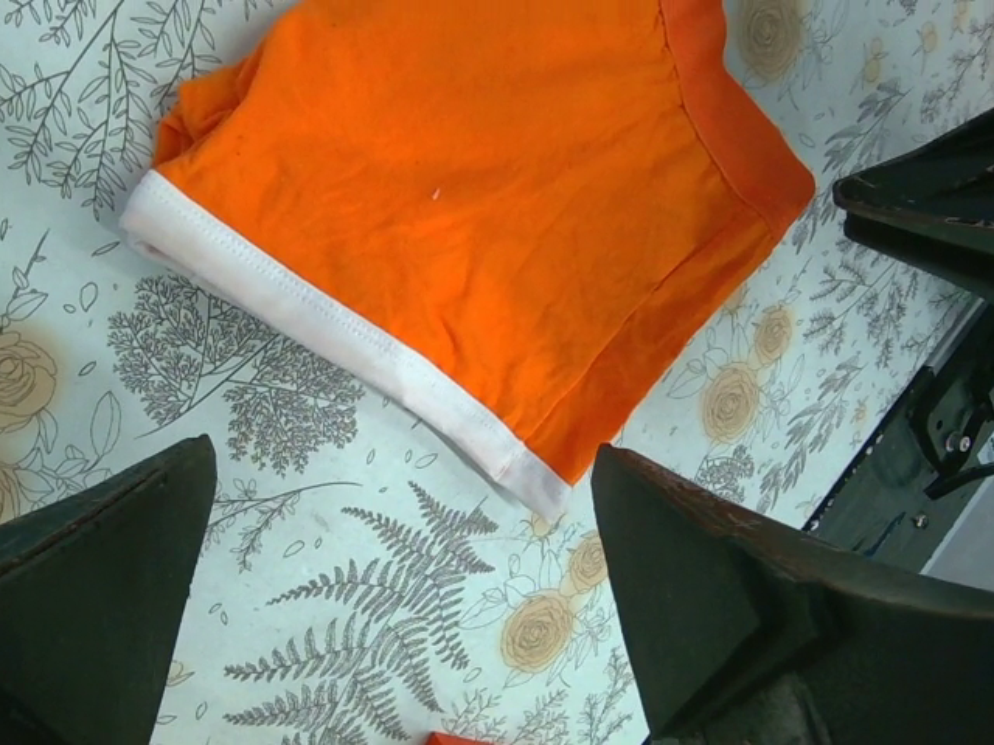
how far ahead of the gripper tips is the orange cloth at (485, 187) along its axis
0.122 m.
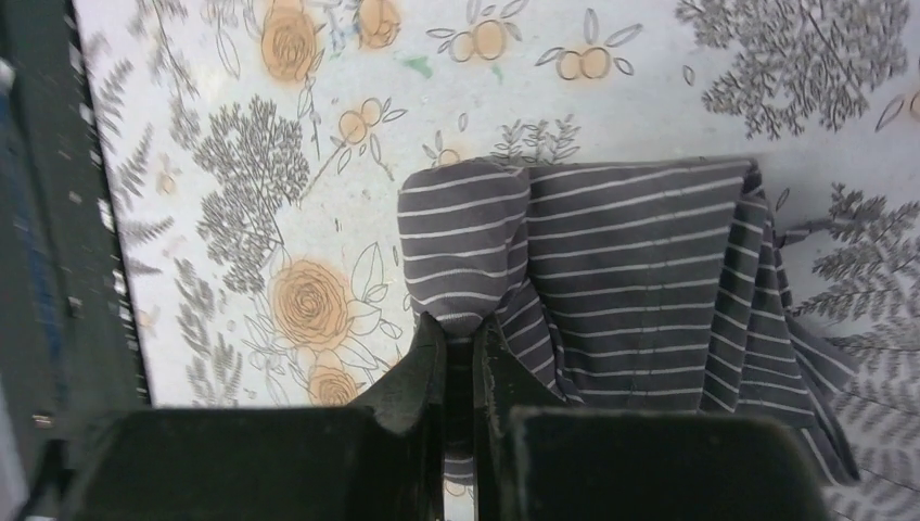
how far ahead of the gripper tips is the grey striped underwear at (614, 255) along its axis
0.012 m.
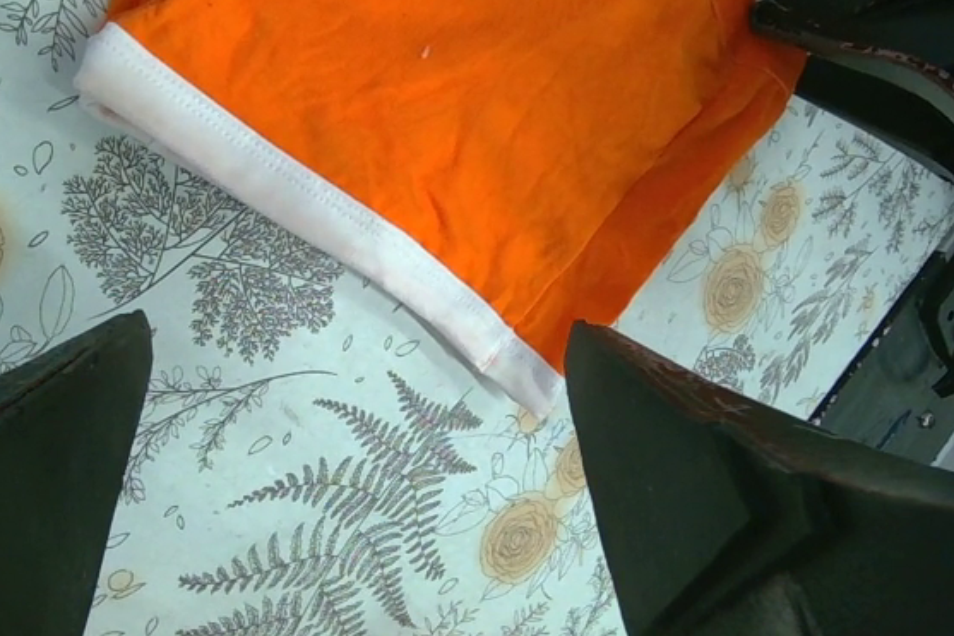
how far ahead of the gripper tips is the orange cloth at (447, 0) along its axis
0.118 m.
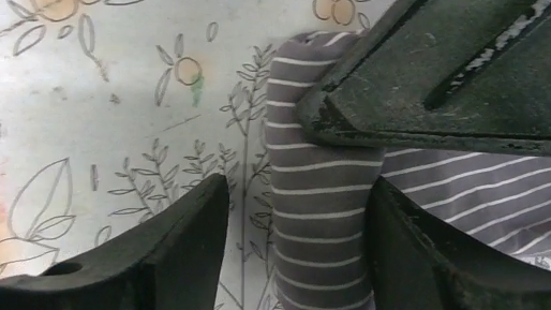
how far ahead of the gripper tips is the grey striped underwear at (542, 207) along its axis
0.015 m.
